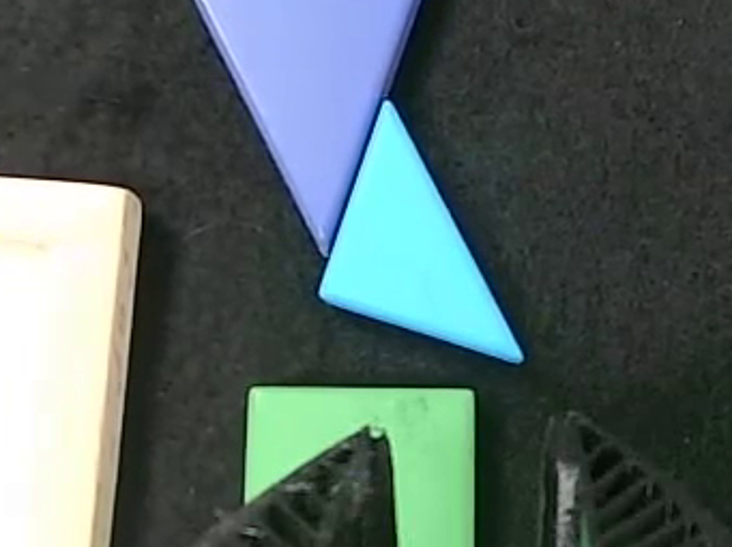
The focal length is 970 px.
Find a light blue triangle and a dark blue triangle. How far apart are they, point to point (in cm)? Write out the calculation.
Light blue triangle: at (415, 260), depth ≈ 15.9 cm
Dark blue triangle: at (325, 35), depth ≈ 16.2 cm
Gap in the image plane ≈ 4.1 cm
Depth gap = 16.2 - 15.9 = 0.3 cm
Total distance = sqrt(gap in the image plane^2 + depth gap^2) = sqrt(4.1^2 + 0.3^2) = 4.1 cm
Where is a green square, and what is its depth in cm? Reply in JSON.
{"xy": [434, 505], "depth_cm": 15.4}
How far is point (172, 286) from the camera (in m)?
0.165
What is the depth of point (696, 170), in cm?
17.1
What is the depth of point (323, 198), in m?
0.159
